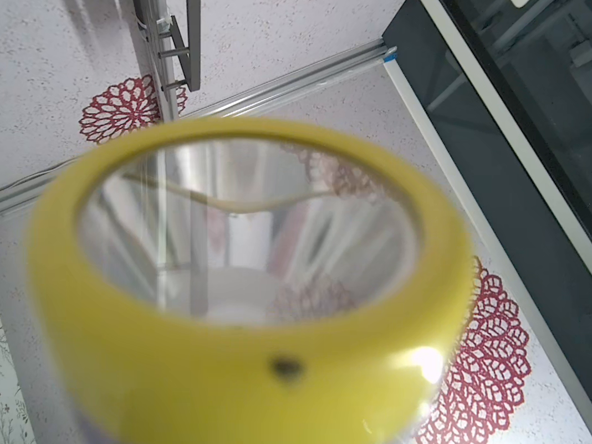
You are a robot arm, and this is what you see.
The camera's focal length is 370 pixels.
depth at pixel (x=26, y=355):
22.7 inches
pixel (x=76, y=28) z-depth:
16.4 inches
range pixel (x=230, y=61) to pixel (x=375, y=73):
15.0 inches
